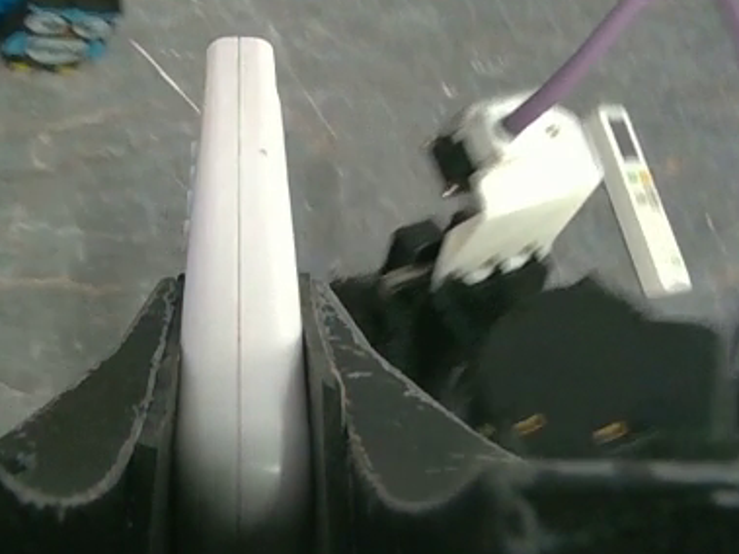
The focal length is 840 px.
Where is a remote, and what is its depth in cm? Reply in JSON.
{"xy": [644, 223], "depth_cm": 64.0}
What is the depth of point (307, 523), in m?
0.10
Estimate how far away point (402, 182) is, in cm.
55.9
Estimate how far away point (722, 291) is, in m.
0.69
